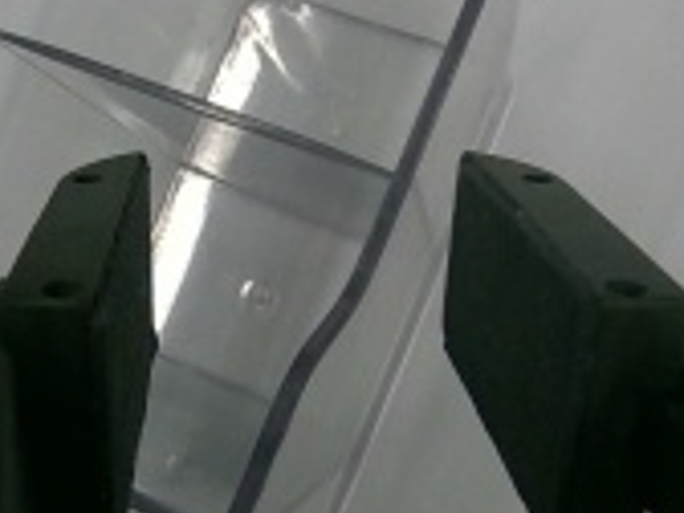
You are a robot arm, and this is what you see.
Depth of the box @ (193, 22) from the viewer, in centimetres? Its depth is about 19.5 cm.
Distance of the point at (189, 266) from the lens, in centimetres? Maybe 19.0 cm.
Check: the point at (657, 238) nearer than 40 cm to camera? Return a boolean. true
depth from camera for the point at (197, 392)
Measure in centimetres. Estimated at 18.7 cm.
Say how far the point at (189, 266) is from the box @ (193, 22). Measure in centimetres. ~5.5 cm
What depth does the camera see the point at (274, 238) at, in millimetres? Roughly 187 mm.
